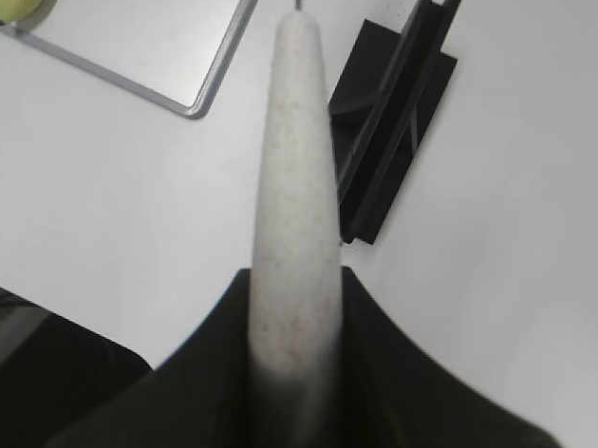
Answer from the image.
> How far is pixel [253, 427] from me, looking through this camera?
0.086 m
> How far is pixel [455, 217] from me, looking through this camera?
0.369 m
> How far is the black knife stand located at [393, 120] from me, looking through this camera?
0.237 m
